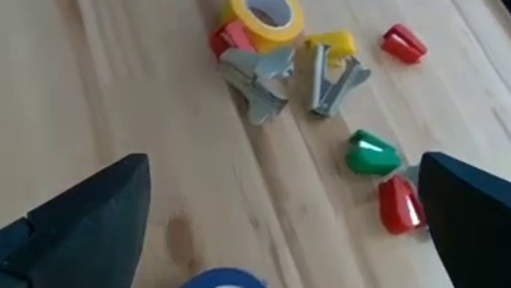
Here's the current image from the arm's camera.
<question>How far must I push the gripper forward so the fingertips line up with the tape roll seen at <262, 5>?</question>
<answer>The tape roll seen at <262, 5> is 291 mm ahead.</answer>
